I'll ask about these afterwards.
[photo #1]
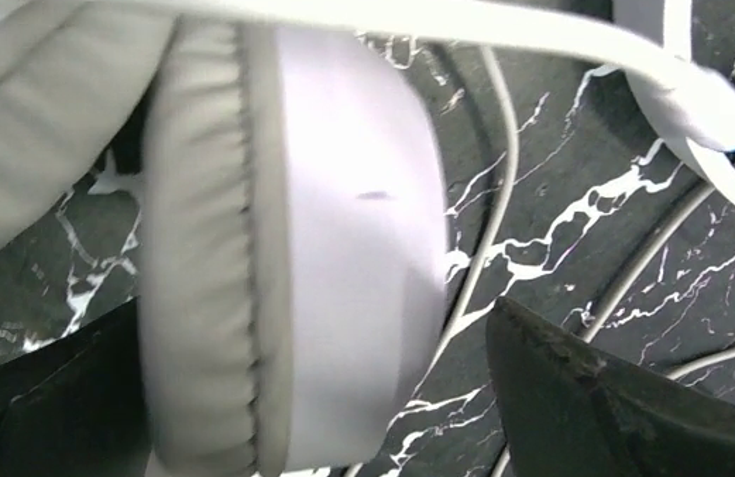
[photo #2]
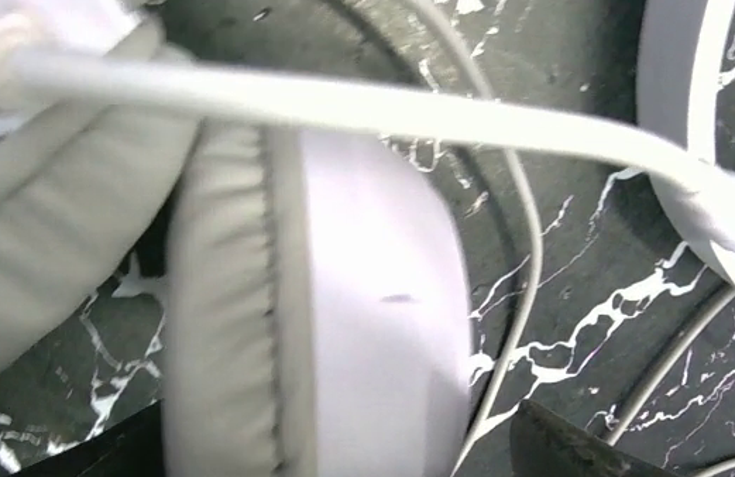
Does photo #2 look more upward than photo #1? yes
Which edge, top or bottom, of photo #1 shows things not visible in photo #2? bottom
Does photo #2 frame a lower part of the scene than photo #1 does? no
